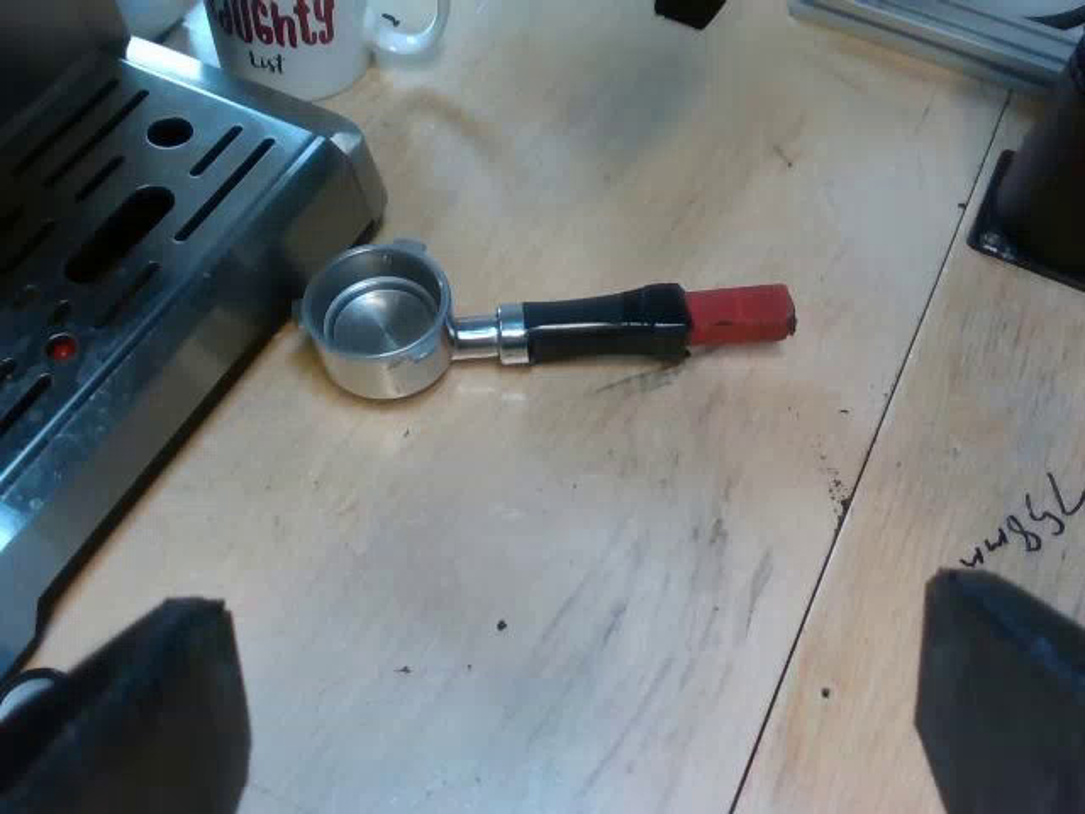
Looking at the dark handle at (646, 321), how wide is it, in inches? Just the number.
1.0

The dark handle at (646, 321) is how far from the camera, in inches? Just the number.
17.0

Tell me how far into the scene the drip tray at (178, 195) sits, measured from the camera. Give it in inches. Just the number.
16.3

